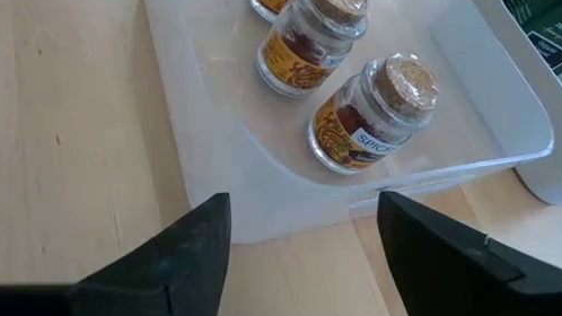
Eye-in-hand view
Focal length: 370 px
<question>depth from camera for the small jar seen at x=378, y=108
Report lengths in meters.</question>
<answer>0.156 meters</answer>
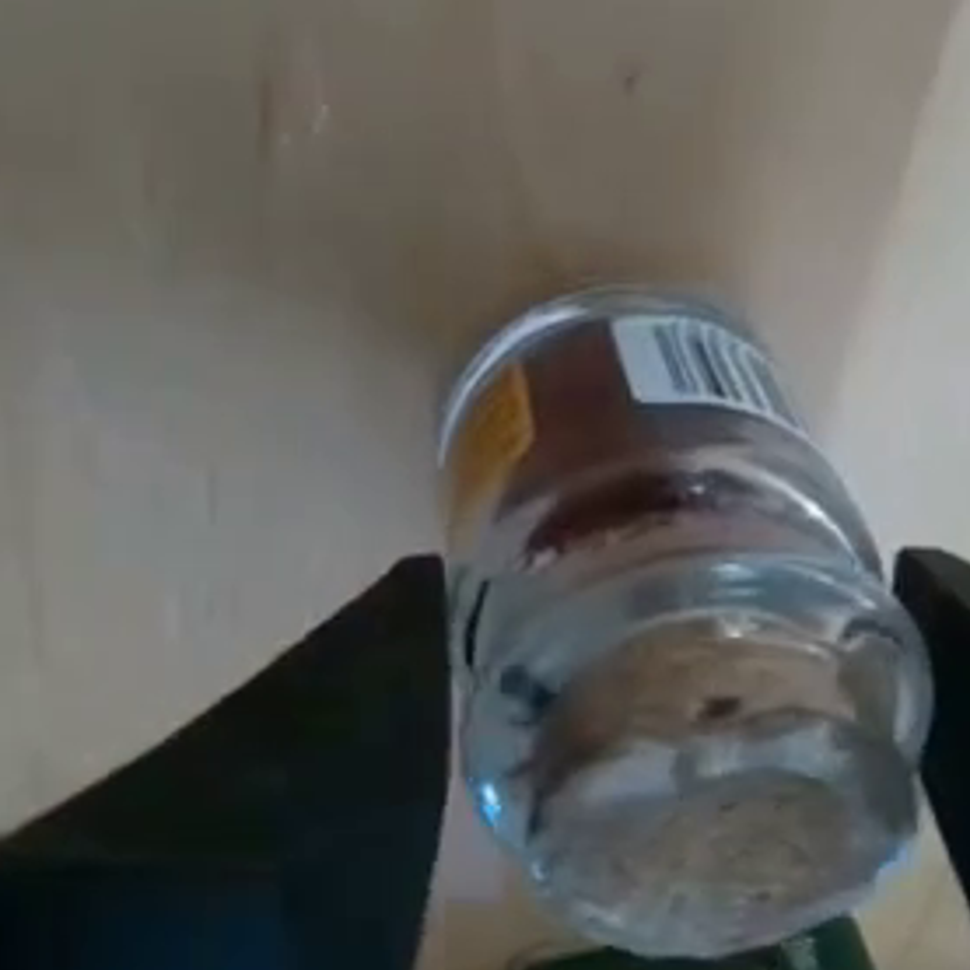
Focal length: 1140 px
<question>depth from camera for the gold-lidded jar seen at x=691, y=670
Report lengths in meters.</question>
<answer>0.078 meters</answer>
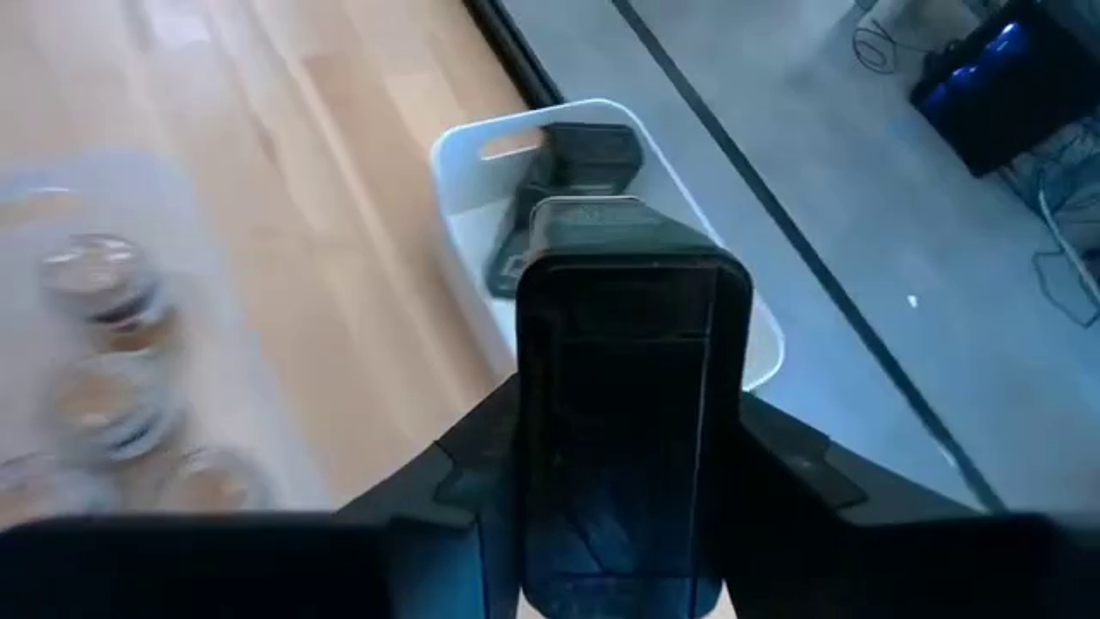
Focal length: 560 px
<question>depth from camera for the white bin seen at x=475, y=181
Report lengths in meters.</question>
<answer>0.377 meters</answer>
